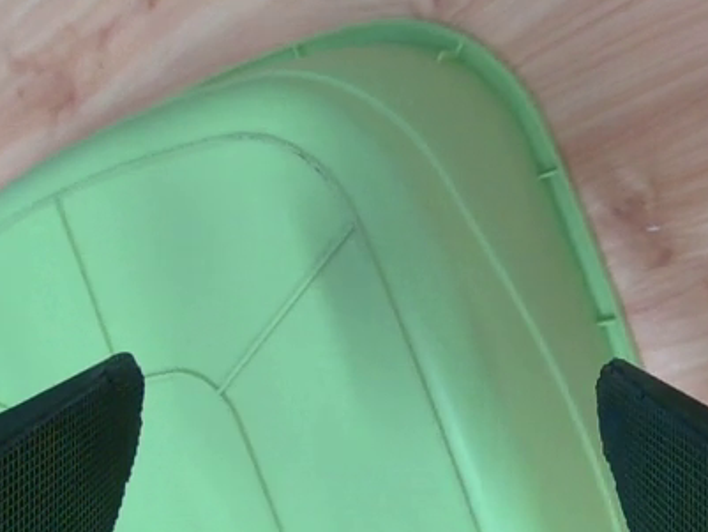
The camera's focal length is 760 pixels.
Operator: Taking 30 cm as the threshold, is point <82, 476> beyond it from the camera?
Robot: no
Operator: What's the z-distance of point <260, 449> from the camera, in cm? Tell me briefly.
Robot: Measured from the camera, point <260, 449> is 22.8 cm away.
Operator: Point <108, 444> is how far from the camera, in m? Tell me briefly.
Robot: Seen from the camera, point <108, 444> lies at a depth of 0.130 m.
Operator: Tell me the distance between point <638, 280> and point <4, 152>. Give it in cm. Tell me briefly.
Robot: A string stretched from point <638, 280> to point <4, 152> would measure 29.7 cm.
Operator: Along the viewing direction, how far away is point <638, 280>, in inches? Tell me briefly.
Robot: Point <638, 280> sits 9.5 in from the camera.
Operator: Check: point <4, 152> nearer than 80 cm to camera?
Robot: yes
